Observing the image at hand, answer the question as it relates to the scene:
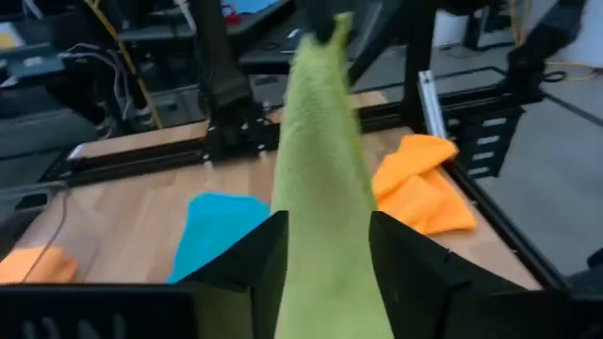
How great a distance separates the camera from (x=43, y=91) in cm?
198.7

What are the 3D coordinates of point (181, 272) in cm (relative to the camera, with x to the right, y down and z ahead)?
(-15.9, 12.9, 39.2)

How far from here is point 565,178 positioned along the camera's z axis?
131.6 cm

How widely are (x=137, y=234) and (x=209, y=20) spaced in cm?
34.4

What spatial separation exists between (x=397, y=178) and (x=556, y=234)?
1069 mm

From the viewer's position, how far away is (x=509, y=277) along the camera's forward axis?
1.130 ft

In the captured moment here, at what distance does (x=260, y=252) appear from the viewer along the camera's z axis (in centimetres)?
7.1

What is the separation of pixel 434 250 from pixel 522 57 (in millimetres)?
650

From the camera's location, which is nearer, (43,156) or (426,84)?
(426,84)

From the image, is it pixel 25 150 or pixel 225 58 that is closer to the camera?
pixel 225 58

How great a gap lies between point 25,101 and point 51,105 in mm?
141

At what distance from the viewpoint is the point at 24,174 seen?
1.875 meters

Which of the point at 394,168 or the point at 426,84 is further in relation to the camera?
the point at 426,84

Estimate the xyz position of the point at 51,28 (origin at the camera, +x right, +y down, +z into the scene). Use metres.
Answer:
(-1.492, -0.850, 1.780)

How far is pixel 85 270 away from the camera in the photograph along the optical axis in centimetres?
42.8

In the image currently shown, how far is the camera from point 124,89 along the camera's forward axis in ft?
6.478

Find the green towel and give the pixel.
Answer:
(324, 188)

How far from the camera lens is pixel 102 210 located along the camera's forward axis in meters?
0.527
